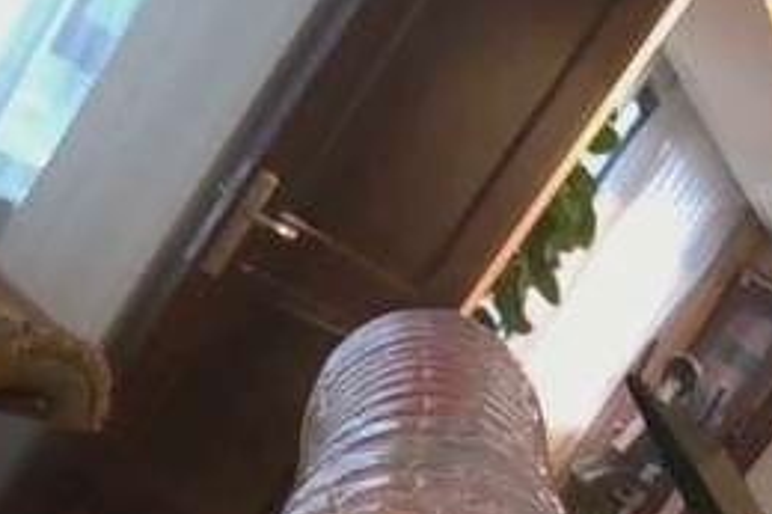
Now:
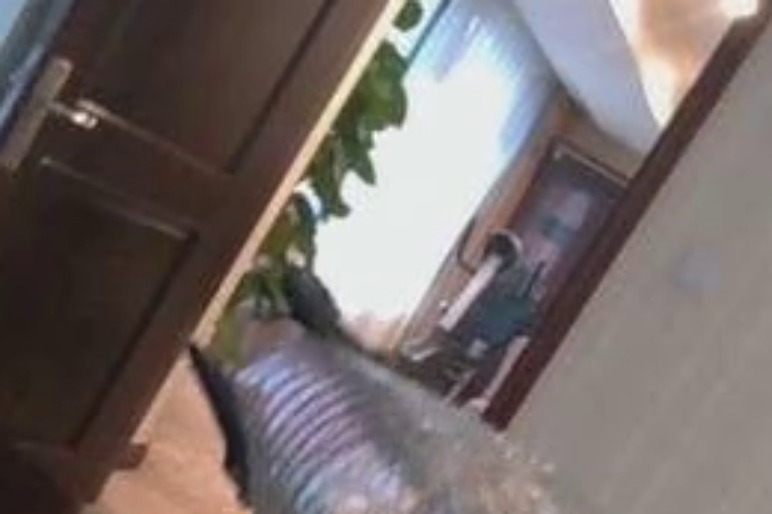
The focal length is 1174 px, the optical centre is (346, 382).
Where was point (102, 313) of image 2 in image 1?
[286, 414]
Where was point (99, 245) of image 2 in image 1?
[289, 349]
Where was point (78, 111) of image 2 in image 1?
[281, 222]
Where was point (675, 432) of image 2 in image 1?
out of view
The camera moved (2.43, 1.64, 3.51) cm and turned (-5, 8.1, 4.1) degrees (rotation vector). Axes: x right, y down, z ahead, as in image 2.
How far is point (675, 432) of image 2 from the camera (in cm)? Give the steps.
In image 1: out of view, so can't triangulate
Estimated depth ≈ 260.9 cm
